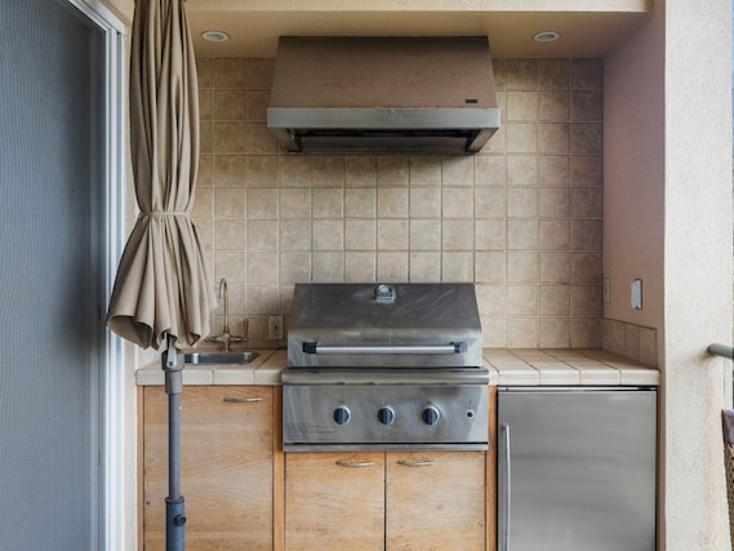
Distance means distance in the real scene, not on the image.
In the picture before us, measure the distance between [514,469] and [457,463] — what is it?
0.21 metres

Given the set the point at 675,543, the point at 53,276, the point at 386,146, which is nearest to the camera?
the point at 53,276

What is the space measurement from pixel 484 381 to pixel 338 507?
0.72 m

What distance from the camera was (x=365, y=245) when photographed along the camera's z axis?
8.40 feet

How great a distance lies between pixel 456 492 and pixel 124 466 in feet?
4.09

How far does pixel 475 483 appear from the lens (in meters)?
2.02

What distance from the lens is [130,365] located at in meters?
2.06

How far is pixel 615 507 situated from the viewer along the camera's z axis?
201cm

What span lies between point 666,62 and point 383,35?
1.12 m

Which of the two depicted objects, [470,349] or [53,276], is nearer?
[53,276]

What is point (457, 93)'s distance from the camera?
210cm

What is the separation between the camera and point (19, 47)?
1.54 meters

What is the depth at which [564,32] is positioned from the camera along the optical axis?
2277 millimetres

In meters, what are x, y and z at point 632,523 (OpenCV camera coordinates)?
(1.00, 0.93, 2.01)

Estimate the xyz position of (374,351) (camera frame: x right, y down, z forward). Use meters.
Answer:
(0.03, 0.29, 2.06)

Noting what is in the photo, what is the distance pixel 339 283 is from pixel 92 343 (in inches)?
41.6

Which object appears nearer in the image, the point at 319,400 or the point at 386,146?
the point at 319,400

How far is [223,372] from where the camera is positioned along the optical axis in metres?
2.03

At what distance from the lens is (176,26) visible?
1.75m

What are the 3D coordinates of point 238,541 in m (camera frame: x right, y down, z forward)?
(-0.48, 0.99, 2.04)

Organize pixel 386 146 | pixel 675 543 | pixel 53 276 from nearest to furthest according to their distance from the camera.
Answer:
pixel 53 276, pixel 675 543, pixel 386 146

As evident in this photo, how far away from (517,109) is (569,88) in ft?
0.87
